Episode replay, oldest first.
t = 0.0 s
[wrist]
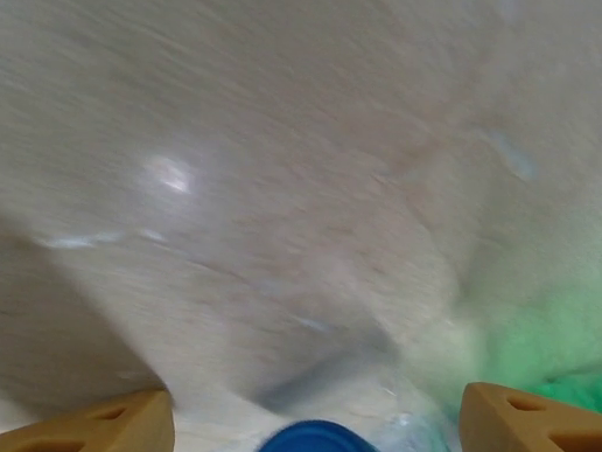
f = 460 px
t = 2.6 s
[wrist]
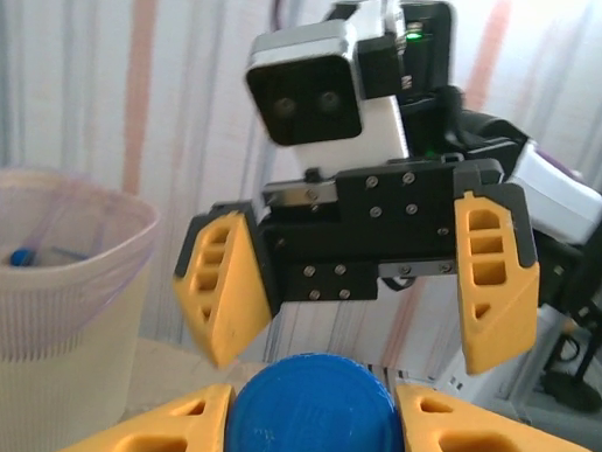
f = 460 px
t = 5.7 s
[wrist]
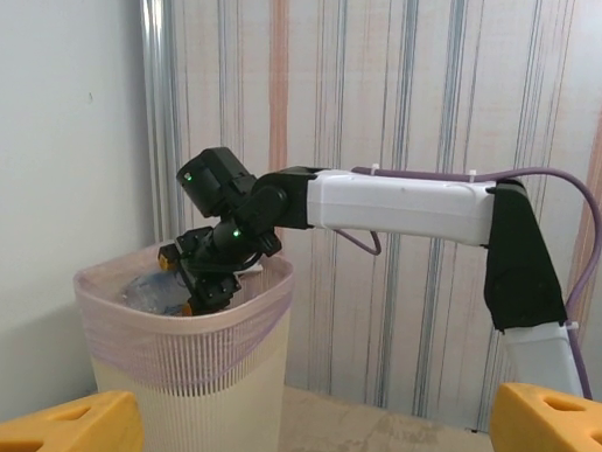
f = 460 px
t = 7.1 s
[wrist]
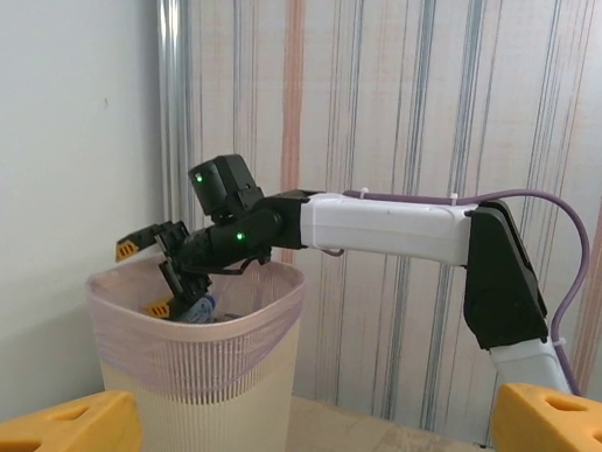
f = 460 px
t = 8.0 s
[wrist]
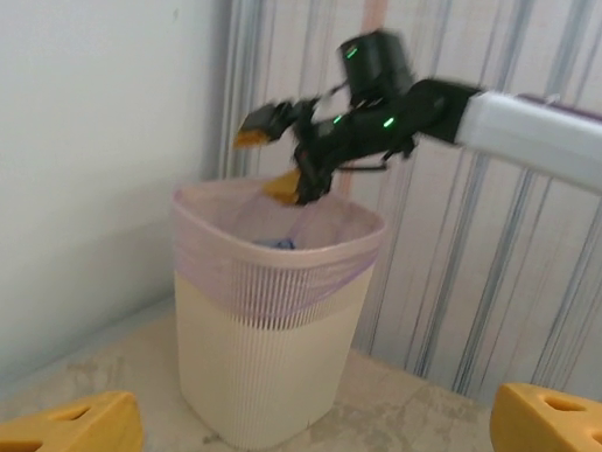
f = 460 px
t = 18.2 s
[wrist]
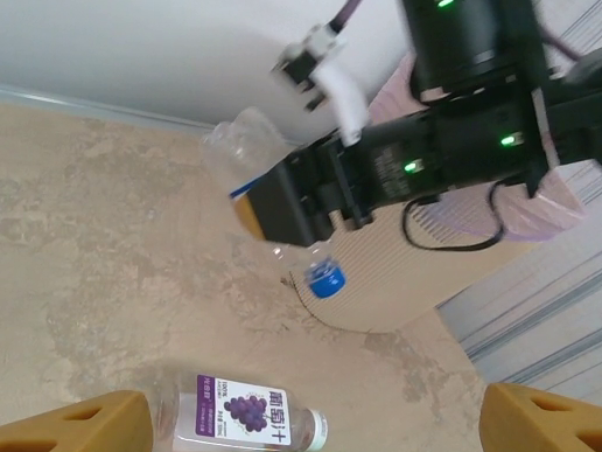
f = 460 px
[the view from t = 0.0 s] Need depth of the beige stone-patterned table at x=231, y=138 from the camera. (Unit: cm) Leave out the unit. 5.6
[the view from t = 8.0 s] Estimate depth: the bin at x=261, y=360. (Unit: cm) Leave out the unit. 51.9
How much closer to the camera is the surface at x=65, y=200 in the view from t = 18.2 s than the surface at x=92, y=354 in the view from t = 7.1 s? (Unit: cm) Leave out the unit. 40.7
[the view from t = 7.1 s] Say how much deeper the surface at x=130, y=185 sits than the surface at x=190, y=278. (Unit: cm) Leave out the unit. 33.8
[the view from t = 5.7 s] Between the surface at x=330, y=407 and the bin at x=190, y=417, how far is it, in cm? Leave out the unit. 36.1
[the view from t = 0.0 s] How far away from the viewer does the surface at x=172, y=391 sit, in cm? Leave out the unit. 9.3
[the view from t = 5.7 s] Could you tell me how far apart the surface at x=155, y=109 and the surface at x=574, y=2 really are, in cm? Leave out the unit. 72.1
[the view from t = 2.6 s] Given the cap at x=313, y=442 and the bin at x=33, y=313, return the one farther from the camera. bin
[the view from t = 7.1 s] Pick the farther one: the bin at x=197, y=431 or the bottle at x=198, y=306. bottle
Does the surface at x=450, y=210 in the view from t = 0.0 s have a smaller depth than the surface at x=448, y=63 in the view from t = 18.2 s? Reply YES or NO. YES
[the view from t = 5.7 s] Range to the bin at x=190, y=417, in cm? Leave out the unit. 50.9
